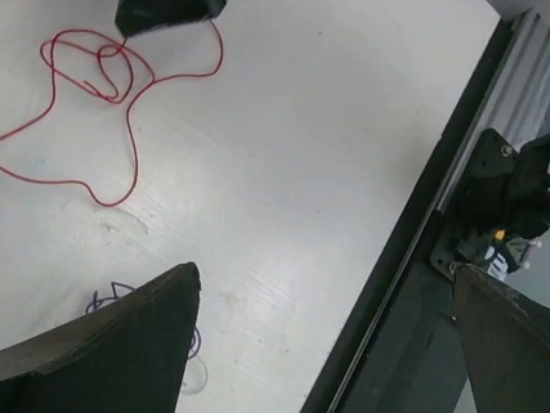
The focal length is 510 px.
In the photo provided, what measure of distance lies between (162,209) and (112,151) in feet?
0.200

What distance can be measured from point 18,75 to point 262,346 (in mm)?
294

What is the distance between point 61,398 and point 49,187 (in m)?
0.357

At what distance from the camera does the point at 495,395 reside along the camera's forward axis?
0.108m

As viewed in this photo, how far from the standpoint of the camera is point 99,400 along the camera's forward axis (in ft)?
0.294

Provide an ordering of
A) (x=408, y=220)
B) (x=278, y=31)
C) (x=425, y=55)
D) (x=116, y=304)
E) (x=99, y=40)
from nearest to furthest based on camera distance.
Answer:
(x=116, y=304), (x=99, y=40), (x=278, y=31), (x=408, y=220), (x=425, y=55)

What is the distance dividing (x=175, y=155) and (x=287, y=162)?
106 millimetres

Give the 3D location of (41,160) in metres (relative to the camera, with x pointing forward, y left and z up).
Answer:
(0.405, 0.176, 0.035)

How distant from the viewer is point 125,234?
1.385 ft

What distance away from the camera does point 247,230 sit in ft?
1.525

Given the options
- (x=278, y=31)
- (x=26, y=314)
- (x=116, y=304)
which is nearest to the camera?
(x=116, y=304)

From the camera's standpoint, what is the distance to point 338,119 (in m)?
0.519

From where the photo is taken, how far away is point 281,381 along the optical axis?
459 mm

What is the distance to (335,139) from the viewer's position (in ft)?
1.688

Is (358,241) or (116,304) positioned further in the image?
(358,241)

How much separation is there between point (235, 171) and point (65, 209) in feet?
0.468

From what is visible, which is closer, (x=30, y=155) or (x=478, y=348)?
(x=478, y=348)

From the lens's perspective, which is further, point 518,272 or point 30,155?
point 518,272

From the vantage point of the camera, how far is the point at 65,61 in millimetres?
420

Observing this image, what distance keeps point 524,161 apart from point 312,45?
0.242m

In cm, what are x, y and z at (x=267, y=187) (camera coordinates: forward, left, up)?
(47.8, 0.6, 1.8)

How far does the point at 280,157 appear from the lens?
1.597ft

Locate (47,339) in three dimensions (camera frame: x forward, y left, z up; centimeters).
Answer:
(9.4, 4.1, -2.4)
